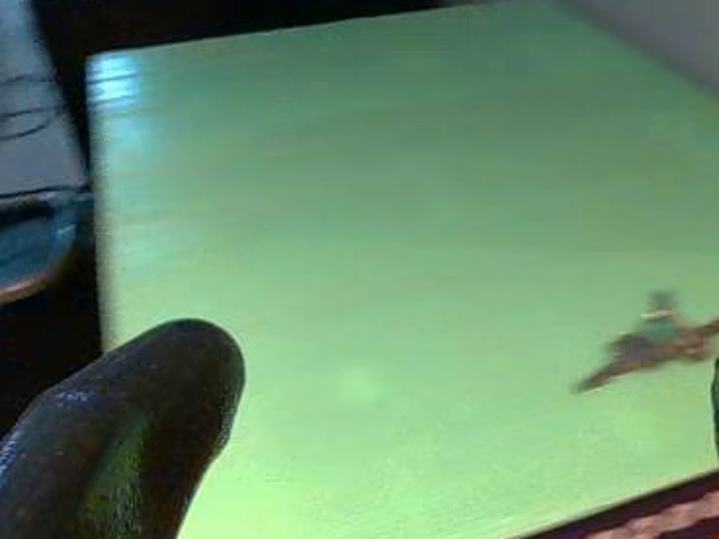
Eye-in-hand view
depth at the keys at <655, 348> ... 36 cm
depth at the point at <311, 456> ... 33 cm
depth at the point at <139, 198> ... 52 cm
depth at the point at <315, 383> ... 36 cm
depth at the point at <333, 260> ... 44 cm
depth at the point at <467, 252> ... 44 cm
